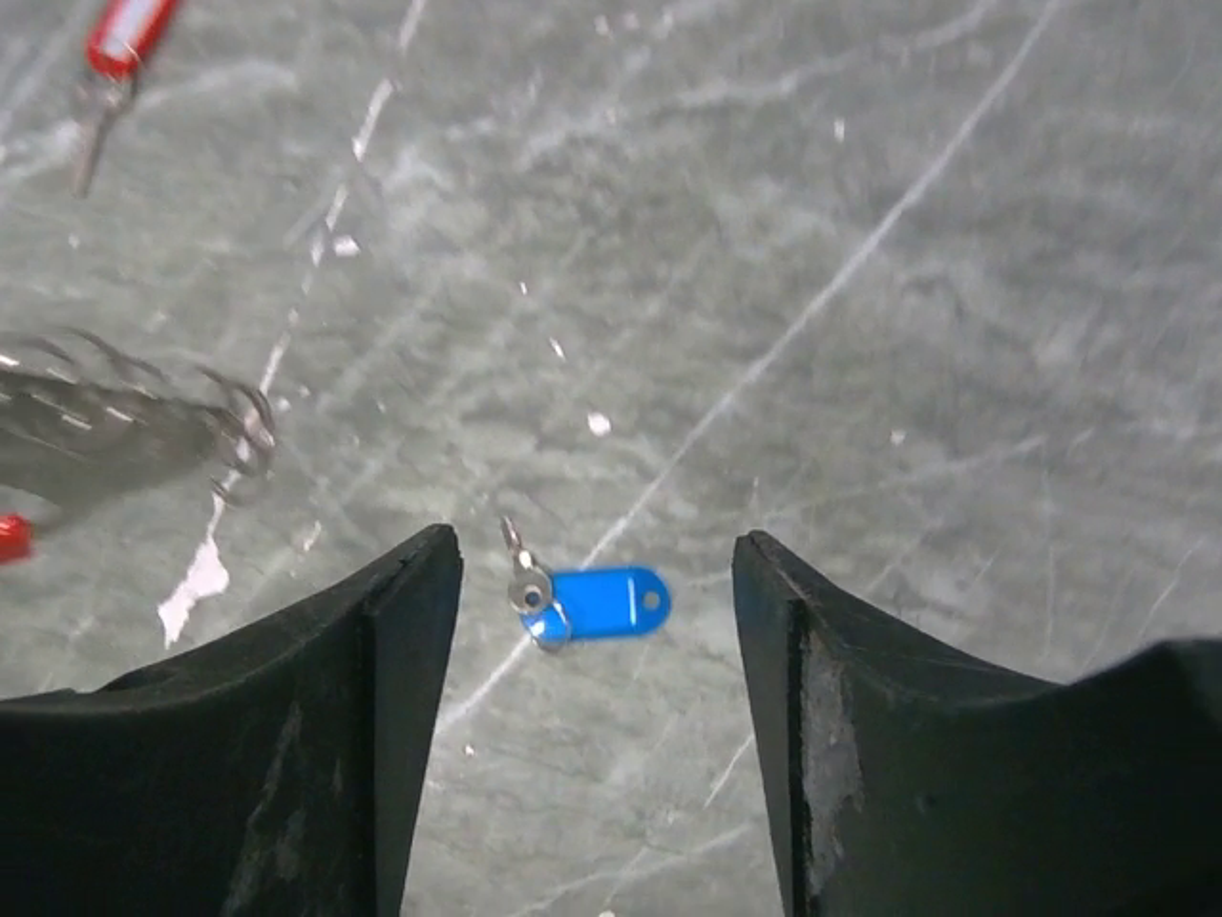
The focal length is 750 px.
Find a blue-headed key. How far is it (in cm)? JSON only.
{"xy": [604, 602], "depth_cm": 24.3}
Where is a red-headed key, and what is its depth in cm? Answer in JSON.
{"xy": [107, 67], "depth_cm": 27.9}
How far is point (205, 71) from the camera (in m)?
0.279
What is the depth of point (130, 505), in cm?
26.3
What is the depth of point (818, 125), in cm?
25.8
